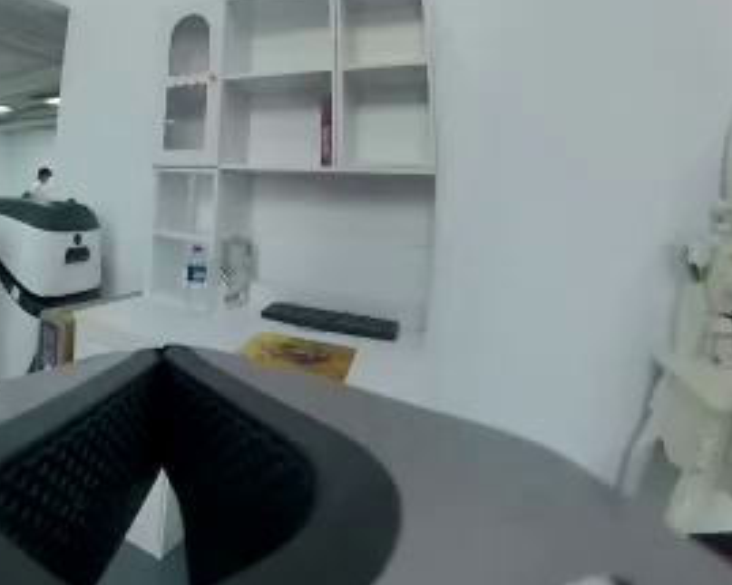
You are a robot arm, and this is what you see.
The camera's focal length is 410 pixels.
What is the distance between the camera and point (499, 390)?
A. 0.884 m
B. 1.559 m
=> B. 1.559 m
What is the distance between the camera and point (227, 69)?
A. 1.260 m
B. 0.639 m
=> A. 1.260 m
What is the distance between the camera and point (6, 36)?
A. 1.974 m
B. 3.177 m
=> A. 1.974 m
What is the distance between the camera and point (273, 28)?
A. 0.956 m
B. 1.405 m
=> B. 1.405 m
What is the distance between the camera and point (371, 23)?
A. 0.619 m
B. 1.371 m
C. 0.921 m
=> B. 1.371 m
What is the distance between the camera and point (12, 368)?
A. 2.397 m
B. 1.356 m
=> B. 1.356 m
